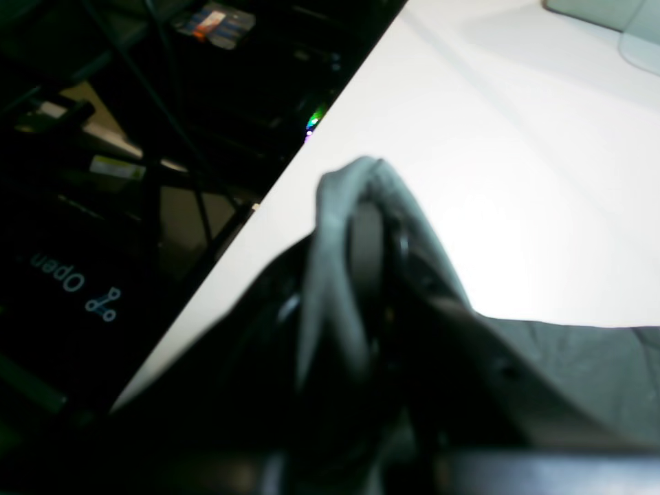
How far from the spot at pixel <332, 68> is the spot at pixel <533, 436>, in mm?
roughly 869 mm

So how far away from us is the spot at pixel <332, 68> in this picture, in mm?
812 mm from the camera.

Measure the straight-line distance from the spot at pixel <617, 408> to the spot at pixel <249, 230>. (Unit: mm)
roughly 317 mm

depth of the spot at pixel <249, 230>
(Unit: mm)
Roughly 341 mm from the viewpoint.

Between the spot at pixel <533, 436> and the spot at pixel <474, 125>, which is nearer the lens?
The nearer one is the spot at pixel <533, 436>.

Depth of the spot at pixel <617, 408> from the viewer, in mm?
Depth: 248 mm.

distance camera the spot at pixel <433, 285>
(Unit: mm)
84 mm, roughly.

distance camera the spot at pixel <544, 55>
(Unit: mm)
Estimated at 446 mm.

